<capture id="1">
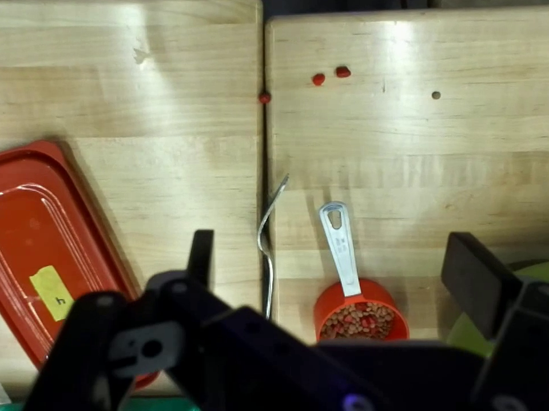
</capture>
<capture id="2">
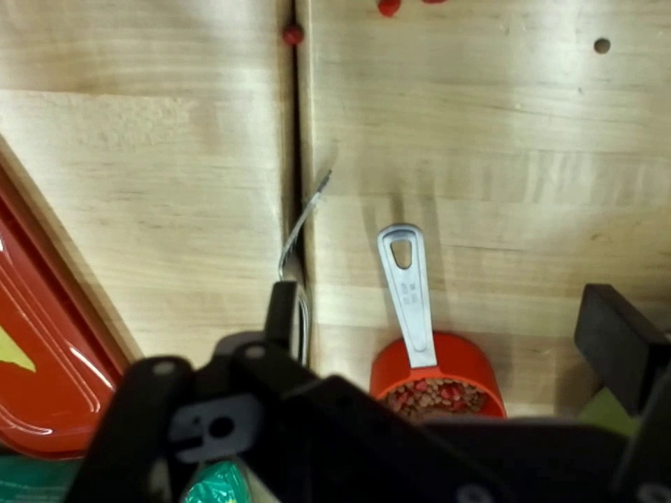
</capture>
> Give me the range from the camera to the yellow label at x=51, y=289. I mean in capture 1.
33.9 cm
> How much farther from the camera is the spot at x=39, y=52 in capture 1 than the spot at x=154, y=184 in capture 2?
4.3 cm
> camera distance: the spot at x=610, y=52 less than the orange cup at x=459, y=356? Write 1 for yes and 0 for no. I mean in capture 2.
1
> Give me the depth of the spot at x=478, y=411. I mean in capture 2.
29.9 cm
